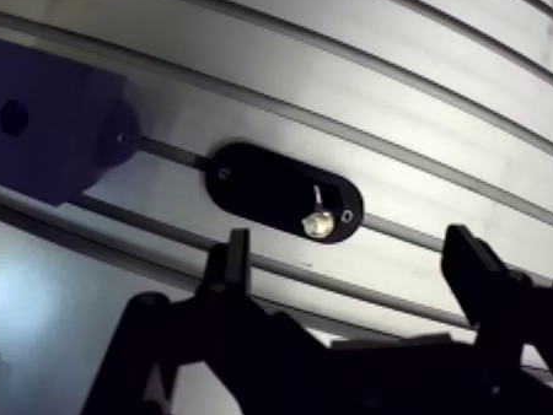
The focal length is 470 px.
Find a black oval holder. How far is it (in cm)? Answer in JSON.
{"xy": [262, 183], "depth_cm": 29.2}
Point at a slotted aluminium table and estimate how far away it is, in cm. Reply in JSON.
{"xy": [425, 90], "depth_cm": 30.6}
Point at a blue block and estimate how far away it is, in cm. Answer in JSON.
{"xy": [43, 134], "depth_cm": 22.1}
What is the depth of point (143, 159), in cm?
29.6
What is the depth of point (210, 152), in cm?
29.8
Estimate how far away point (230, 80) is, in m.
0.291
